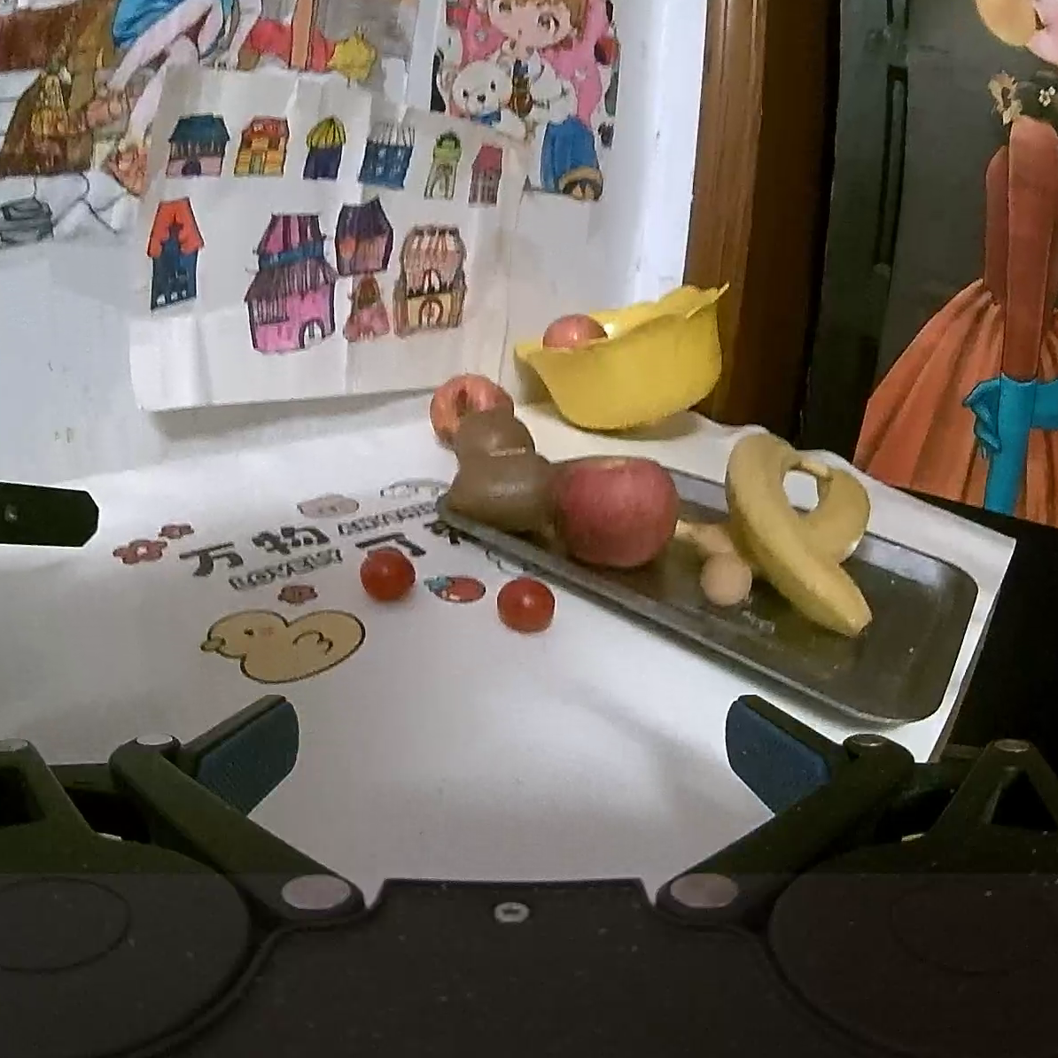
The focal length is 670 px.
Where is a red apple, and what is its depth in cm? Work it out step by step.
Pixel: (615, 509)
Edges: (556, 510), (677, 514)
Size in pixels = sqrt((677 - 556)^2 + (514 - 510)^2) = 121 px
Real size ≈ 6.5 cm
Depth = focal length * real size / size in pixels = 670 * 6.5 / 121 = 36.0 cm
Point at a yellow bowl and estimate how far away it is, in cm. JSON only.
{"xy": [654, 364], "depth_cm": 54.4}
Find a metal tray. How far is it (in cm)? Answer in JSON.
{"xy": [890, 672], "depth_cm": 27.2}
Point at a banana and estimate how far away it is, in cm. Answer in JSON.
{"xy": [797, 552], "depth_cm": 30.9}
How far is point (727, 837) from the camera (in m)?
0.193
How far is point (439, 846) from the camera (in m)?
0.185
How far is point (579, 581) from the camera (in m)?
0.319
